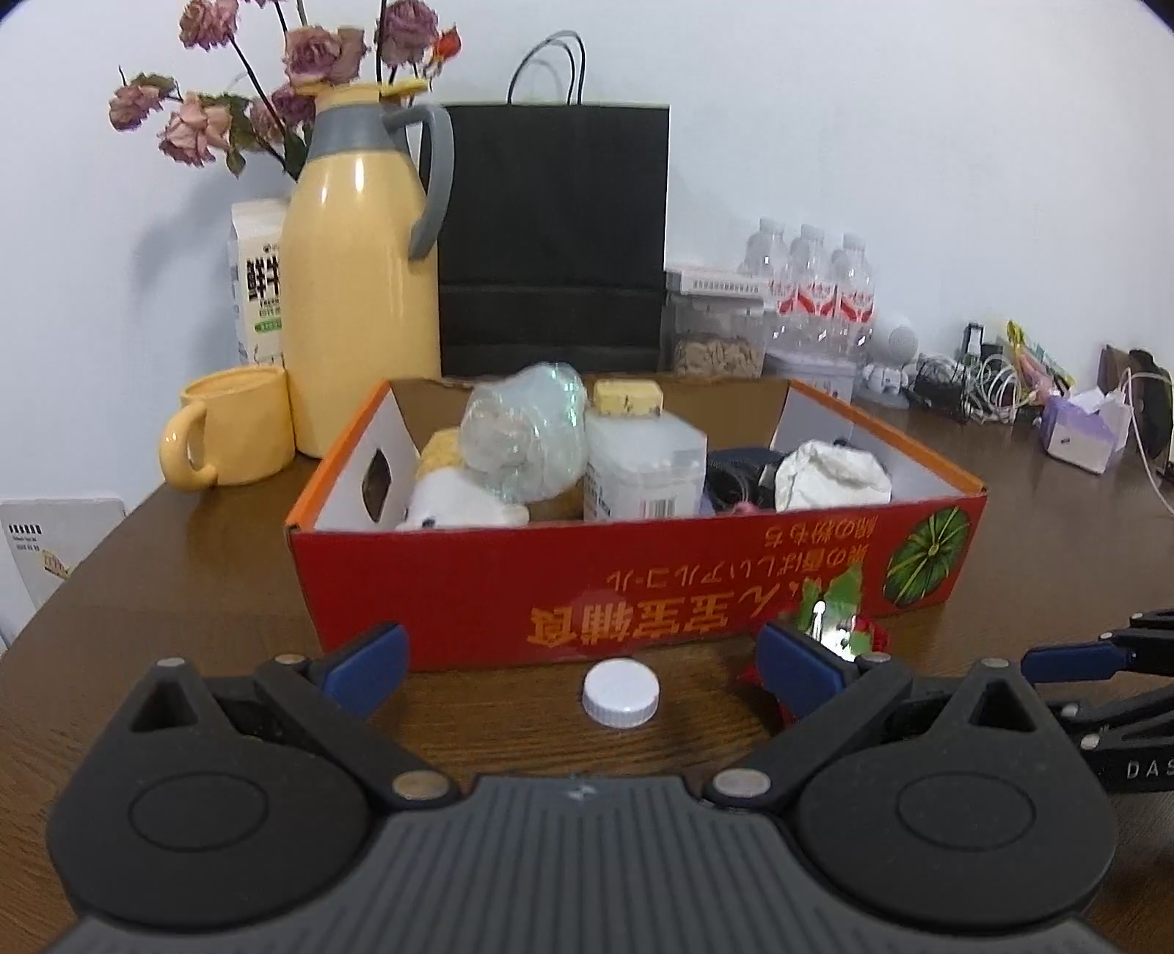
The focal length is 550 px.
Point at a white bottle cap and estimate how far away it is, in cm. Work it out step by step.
Pixel: (621, 692)
Edges: (581, 693), (660, 693)
Size in pixels = 660 - 581 = 79 px
Actual size ≈ 3.0 cm
Depth = focal length * actual size / size in pixels = 550 * 3.0 / 79 = 20.9 cm
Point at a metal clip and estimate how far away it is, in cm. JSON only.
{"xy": [844, 632], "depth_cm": 19.1}
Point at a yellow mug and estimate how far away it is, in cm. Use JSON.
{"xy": [228, 437], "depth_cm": 36.0}
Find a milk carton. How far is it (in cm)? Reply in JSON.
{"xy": [257, 287], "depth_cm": 42.7}
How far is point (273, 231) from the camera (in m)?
0.417
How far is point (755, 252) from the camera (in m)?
0.635
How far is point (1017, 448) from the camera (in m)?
0.554
